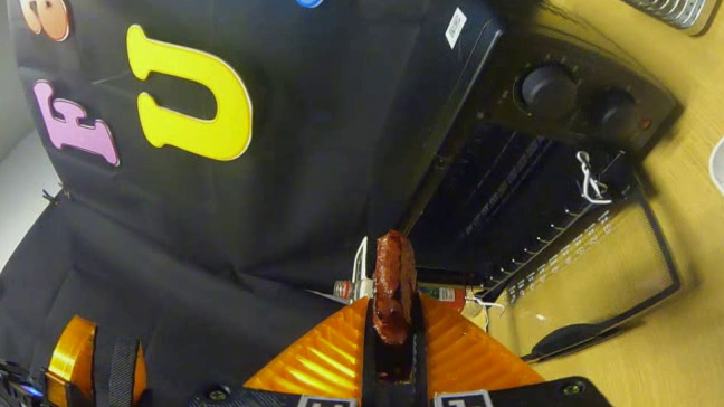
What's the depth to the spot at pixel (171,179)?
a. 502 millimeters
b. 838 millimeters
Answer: b
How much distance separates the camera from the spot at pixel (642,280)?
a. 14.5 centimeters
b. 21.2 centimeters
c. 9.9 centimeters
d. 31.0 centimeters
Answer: b
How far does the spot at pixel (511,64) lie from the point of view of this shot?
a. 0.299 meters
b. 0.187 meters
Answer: b
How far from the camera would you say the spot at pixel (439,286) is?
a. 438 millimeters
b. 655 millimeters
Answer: a
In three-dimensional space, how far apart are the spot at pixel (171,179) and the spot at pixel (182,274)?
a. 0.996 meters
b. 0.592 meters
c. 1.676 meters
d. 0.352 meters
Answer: d
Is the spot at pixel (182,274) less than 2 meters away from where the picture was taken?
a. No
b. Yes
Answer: b
